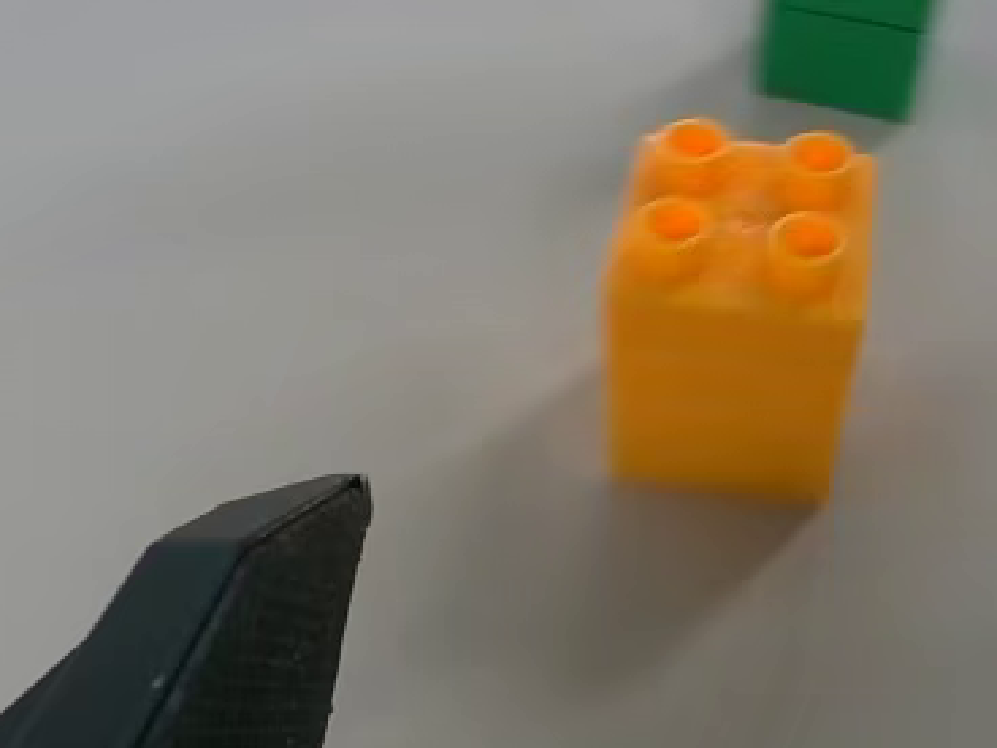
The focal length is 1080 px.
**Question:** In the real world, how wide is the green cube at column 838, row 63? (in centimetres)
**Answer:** The green cube at column 838, row 63: about 1.7 cm.

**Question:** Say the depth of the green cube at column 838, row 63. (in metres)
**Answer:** About 0.220 m from the camera.

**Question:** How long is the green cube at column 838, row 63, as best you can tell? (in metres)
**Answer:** I'd put the green cube at column 838, row 63 at 0.032 m.

